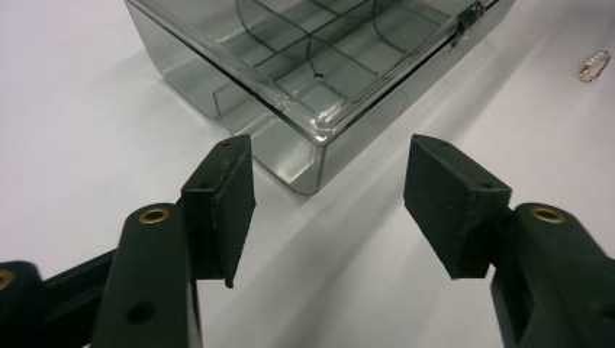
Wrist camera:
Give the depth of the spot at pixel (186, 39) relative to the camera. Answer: 12.4 centimeters
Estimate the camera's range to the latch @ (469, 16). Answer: 13.8 centimeters
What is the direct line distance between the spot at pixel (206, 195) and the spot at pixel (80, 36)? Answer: 19.6 centimeters
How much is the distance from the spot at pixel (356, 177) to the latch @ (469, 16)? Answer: 8.7 centimeters
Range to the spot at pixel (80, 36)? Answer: 19.6 centimeters
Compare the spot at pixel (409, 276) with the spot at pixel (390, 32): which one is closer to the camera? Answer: The spot at pixel (409, 276)
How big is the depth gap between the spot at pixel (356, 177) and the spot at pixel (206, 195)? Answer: 7.8 centimeters
